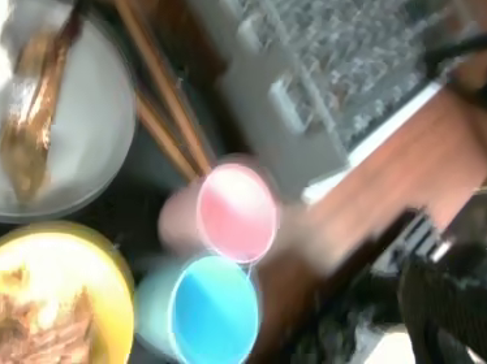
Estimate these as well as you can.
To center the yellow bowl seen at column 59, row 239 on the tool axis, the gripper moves 9.6 cm left and 12.5 cm down.
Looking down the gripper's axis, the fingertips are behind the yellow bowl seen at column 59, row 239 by 15.9 cm.
